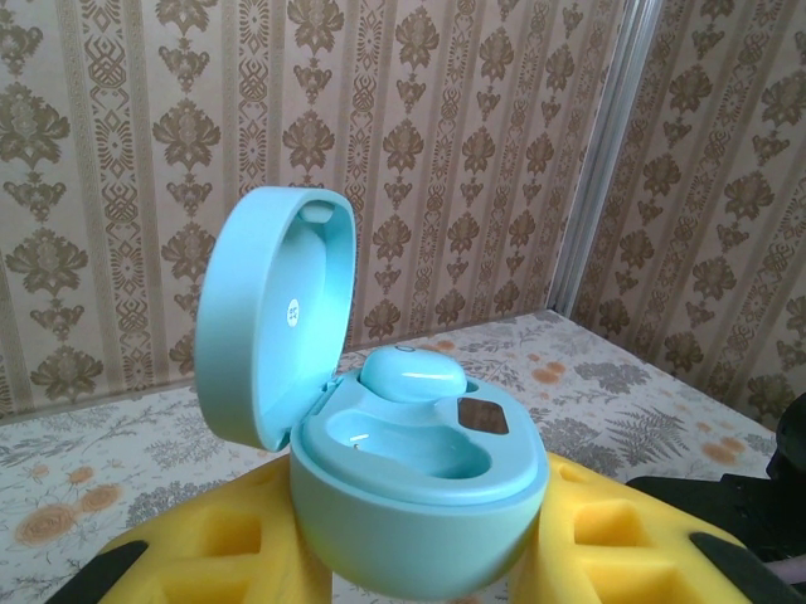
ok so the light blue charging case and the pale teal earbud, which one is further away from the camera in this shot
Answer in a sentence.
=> Seen from the camera, of the light blue charging case and the pale teal earbud the further one is the pale teal earbud.
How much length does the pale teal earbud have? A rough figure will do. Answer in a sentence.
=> The longest side of the pale teal earbud is approximately 2 centimeters.
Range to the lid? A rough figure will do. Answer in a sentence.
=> Measured from the camera, the lid is 8 centimeters away.
